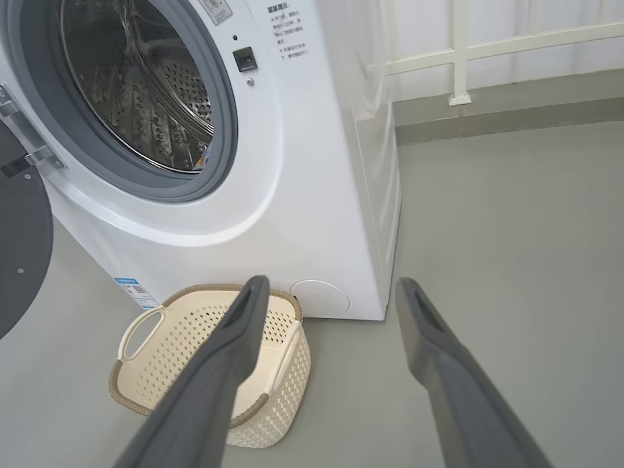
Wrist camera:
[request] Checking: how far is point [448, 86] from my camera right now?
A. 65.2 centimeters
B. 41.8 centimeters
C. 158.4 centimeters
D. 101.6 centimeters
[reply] D
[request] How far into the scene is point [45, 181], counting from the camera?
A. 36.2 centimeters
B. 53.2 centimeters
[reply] B
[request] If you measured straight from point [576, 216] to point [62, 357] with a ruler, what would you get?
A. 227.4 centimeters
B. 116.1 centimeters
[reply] B
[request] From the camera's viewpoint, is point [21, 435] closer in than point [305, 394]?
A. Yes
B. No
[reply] B
